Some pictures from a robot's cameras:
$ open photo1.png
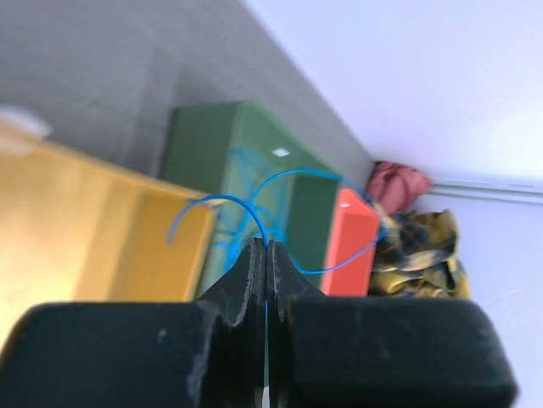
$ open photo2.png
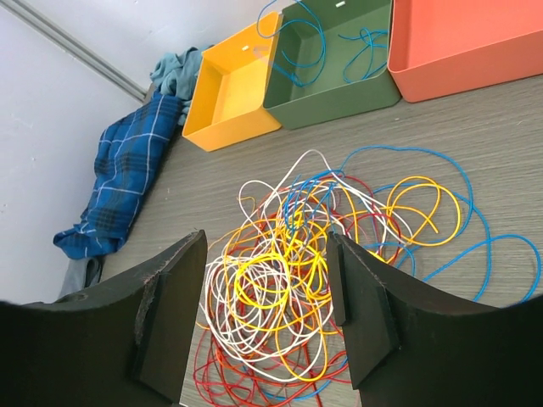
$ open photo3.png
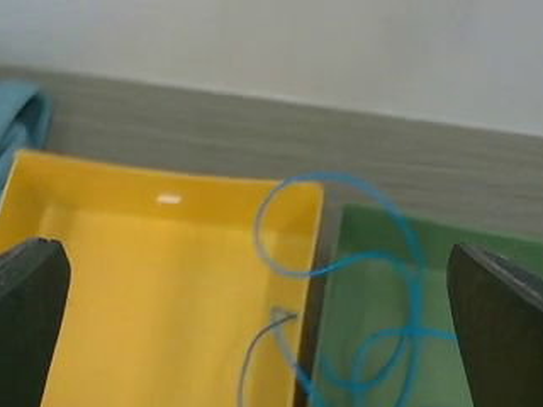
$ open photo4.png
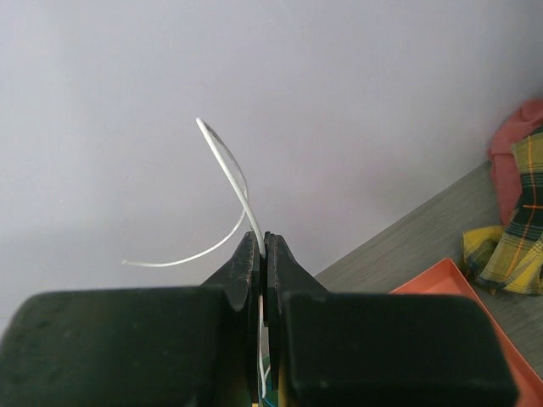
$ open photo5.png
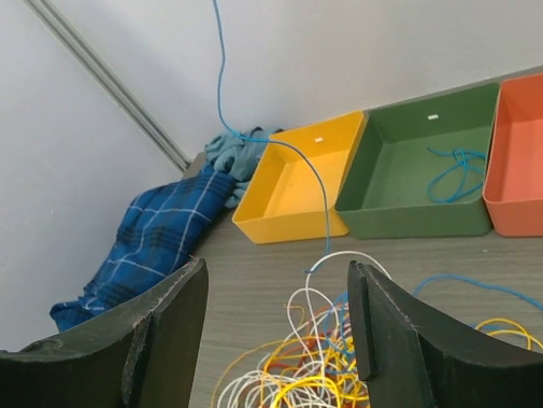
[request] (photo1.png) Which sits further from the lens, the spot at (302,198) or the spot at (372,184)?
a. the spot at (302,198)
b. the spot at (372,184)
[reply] b
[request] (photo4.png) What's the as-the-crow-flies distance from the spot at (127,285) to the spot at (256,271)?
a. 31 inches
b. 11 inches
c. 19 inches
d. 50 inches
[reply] c
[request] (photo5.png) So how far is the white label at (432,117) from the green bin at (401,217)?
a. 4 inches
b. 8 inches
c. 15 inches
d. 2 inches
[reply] b
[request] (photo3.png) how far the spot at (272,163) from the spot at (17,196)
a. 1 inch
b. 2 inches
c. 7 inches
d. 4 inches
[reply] c
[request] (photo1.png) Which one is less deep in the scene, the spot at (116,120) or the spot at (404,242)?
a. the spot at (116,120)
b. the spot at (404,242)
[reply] a
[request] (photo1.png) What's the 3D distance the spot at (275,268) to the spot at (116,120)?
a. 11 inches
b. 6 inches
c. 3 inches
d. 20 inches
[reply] b
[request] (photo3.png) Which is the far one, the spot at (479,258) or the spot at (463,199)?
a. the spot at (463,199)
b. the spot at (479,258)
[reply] a
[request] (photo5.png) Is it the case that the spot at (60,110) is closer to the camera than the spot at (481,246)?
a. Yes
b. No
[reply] b
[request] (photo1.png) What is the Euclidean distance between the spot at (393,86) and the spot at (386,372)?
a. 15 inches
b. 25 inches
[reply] a
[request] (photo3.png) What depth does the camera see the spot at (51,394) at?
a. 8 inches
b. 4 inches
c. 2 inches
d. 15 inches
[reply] d
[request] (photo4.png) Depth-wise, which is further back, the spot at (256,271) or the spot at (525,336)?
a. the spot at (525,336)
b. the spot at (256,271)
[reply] a
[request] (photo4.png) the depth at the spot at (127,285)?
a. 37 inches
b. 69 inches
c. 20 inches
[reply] c
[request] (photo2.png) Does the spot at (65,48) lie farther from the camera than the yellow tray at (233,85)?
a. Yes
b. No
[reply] a
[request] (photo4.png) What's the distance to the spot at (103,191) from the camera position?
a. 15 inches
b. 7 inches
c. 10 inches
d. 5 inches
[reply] a
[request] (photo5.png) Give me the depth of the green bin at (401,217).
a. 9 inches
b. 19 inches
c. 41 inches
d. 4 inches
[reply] b
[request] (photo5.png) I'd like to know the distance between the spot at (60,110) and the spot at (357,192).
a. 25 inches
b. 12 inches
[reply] a
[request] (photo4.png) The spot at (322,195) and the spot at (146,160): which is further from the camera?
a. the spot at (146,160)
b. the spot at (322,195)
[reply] b
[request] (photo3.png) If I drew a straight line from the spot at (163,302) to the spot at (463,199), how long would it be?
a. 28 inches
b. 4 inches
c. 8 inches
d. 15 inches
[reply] c
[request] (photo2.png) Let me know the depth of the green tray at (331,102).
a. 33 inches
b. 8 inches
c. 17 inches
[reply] c
